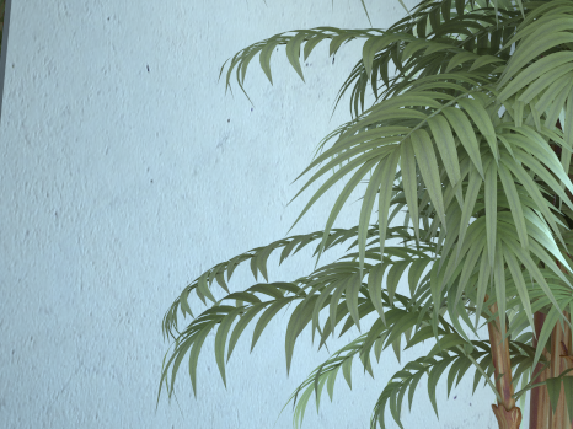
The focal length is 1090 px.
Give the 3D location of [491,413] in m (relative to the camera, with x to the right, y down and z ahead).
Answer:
(0.51, 0.49, 2.75)

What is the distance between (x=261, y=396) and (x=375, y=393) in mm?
313

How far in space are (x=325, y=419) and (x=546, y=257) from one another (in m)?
1.58

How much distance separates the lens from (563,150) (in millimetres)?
1029

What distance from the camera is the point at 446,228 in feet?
3.32

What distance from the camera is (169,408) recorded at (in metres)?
2.24

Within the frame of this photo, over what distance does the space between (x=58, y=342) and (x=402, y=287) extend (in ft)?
2.78

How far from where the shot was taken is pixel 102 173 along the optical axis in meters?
2.12

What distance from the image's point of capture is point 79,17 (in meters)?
2.07

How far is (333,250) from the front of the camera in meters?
2.45

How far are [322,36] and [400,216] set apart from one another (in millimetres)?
1419

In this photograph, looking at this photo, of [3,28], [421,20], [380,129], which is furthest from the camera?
[3,28]

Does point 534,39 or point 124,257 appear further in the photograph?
point 124,257

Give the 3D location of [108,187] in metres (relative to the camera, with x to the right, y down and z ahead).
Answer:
(-0.35, -0.05, 2.13)

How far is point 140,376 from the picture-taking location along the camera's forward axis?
220 centimetres

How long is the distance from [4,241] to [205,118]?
1.58 ft

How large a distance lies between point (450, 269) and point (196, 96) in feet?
4.39

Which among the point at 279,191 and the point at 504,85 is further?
the point at 279,191

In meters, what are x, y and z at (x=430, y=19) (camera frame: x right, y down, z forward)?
(0.20, -0.27, 1.46)

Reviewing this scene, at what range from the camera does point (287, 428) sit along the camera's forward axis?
2.41 meters

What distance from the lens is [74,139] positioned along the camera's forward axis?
6.85 ft

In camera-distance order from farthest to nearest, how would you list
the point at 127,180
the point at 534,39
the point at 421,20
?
the point at 127,180, the point at 421,20, the point at 534,39
